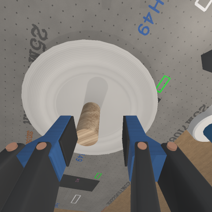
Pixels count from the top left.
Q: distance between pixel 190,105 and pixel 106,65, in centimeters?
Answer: 20.8 cm
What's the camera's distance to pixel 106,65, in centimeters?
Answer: 19.8 cm
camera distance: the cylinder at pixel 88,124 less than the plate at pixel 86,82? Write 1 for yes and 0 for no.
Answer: 1
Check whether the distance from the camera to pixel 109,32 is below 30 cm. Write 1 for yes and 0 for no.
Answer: 1
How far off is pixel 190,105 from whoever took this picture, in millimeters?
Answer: 252 mm
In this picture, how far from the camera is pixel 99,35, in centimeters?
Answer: 18.5 cm
